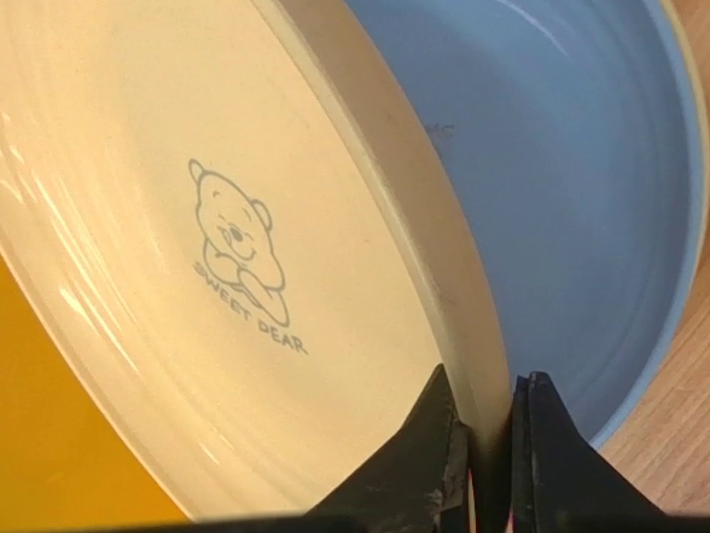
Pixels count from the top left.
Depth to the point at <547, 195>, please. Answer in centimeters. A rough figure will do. 23 cm.
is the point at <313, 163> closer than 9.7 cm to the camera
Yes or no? No.
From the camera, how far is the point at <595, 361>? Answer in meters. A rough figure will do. 0.22 m.
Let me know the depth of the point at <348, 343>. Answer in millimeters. 162 mm.
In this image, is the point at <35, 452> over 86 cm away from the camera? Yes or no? No.
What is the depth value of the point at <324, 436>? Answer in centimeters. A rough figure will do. 18 cm.
